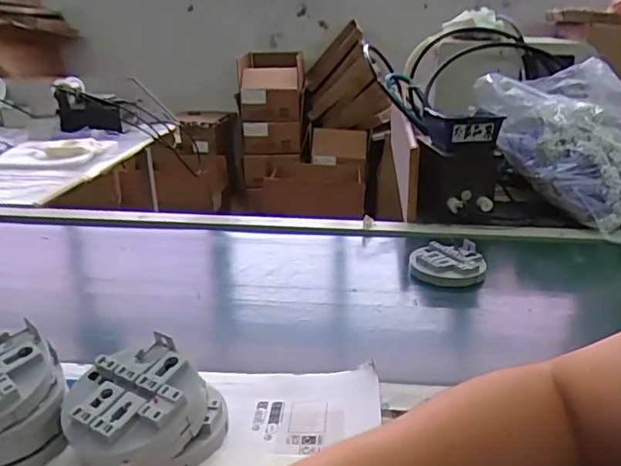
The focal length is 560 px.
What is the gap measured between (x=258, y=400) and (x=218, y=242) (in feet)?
1.293

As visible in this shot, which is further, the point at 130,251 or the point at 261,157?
the point at 261,157

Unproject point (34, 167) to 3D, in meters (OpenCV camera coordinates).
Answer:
(-0.602, -0.142, 1.243)

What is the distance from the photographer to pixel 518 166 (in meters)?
1.013

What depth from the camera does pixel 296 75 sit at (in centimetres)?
283.0

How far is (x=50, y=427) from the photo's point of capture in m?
0.437

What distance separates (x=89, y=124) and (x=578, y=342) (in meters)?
1.284

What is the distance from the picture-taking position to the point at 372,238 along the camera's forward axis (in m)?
0.901

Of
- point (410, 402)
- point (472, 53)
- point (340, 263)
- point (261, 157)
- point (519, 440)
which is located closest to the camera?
point (519, 440)

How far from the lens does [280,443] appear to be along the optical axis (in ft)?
1.532

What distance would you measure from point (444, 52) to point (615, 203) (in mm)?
576

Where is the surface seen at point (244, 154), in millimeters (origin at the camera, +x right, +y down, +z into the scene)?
(-319, -377, 2714)

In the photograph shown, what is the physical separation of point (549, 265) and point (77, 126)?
1.230m

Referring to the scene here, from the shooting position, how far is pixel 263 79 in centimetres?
258.1

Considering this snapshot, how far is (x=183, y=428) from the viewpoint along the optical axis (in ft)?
1.399

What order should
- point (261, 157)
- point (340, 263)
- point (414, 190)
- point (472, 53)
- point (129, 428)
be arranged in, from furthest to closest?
point (261, 157) → point (472, 53) → point (414, 190) → point (340, 263) → point (129, 428)

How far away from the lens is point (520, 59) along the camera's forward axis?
127.4 centimetres

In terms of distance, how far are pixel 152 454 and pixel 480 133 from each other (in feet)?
2.418

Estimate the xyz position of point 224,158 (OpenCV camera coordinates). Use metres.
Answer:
(-0.421, -0.367, 2.782)

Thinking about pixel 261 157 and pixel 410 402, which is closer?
pixel 410 402

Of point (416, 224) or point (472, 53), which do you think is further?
point (472, 53)

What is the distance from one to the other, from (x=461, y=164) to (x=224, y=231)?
413mm

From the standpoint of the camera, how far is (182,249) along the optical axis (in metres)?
0.871
